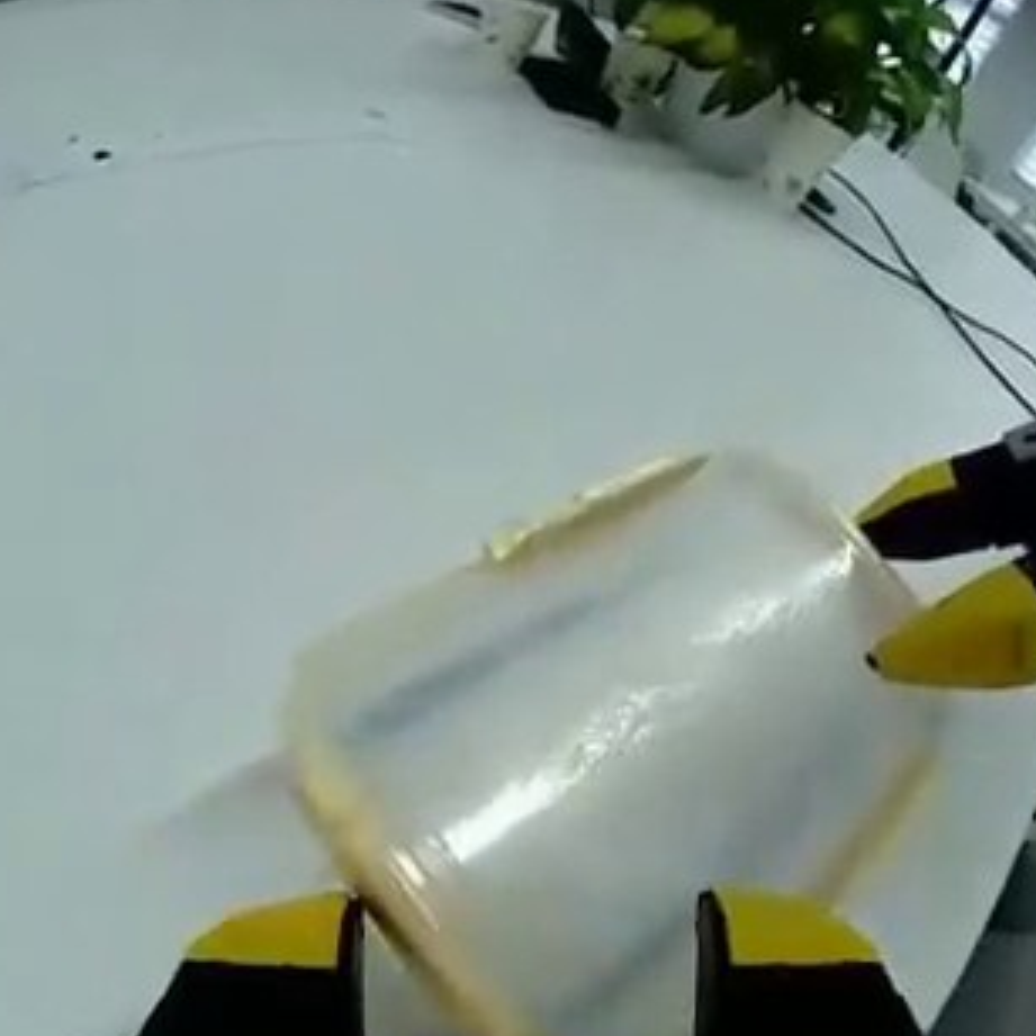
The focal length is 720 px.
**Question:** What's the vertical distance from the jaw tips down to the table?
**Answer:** 6.8 centimetres

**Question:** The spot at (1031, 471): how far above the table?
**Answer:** 12.2 centimetres

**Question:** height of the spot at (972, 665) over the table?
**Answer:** 10.0 centimetres

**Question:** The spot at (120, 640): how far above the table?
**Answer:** 0.0 centimetres

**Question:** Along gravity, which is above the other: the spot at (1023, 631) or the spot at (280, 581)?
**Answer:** the spot at (1023, 631)

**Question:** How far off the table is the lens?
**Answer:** 19.1 centimetres

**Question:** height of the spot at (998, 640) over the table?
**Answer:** 10.9 centimetres

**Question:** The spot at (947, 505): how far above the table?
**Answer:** 9.6 centimetres

